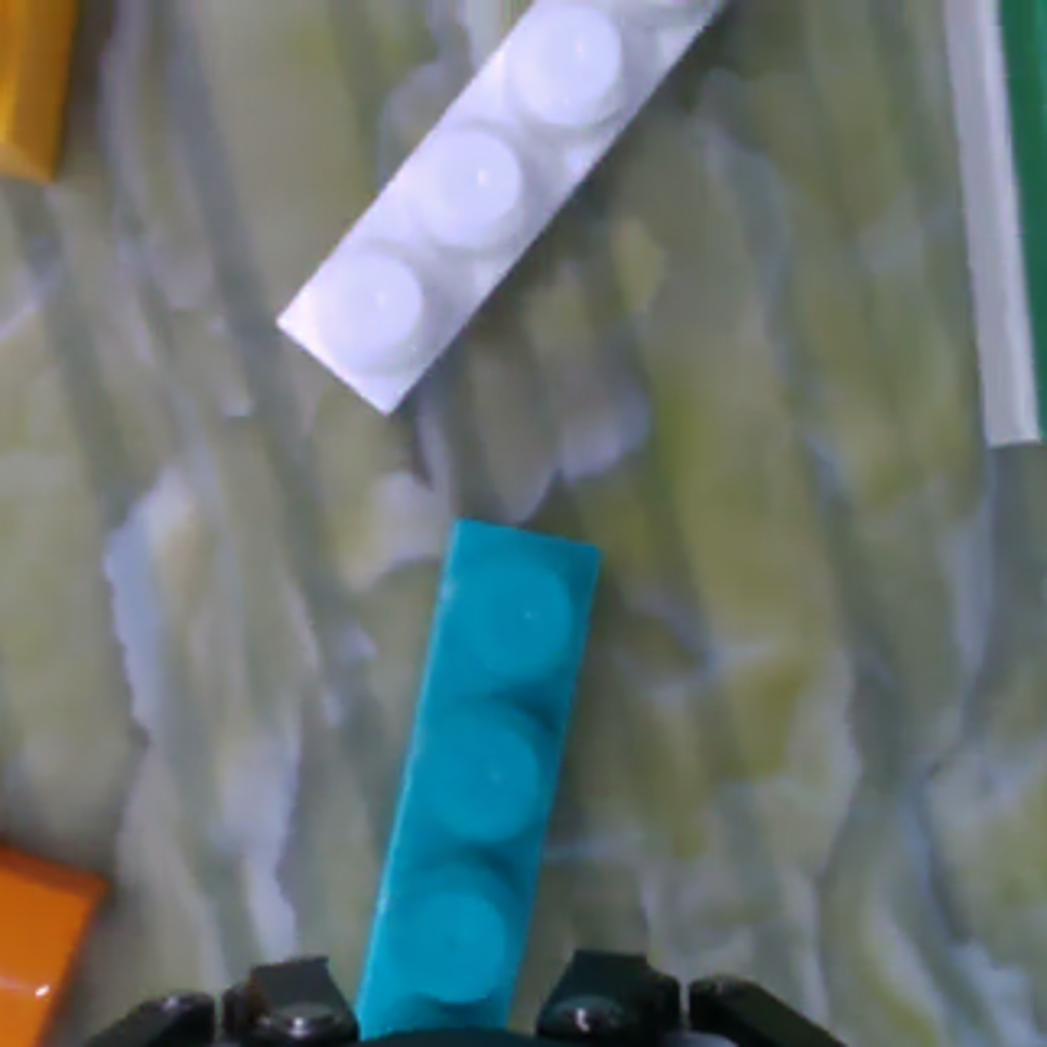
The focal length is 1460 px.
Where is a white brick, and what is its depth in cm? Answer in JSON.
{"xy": [486, 190], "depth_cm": 29.9}
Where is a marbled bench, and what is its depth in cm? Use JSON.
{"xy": [791, 811], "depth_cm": 34.7}
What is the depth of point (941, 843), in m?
0.349
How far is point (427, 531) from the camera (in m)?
0.339
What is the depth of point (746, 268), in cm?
34.1
